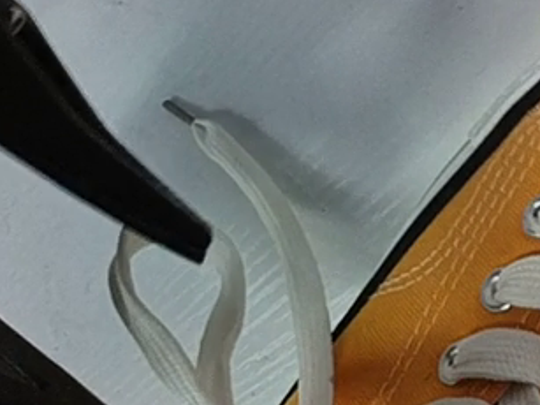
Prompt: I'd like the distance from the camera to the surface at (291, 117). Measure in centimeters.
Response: 18.8 centimeters

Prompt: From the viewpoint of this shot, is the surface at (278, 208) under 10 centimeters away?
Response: No

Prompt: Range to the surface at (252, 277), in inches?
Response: 7.5 inches

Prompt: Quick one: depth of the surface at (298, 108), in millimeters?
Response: 187 millimeters

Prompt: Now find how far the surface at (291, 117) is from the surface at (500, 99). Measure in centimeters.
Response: 6.5 centimeters

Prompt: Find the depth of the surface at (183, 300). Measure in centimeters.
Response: 20.5 centimeters

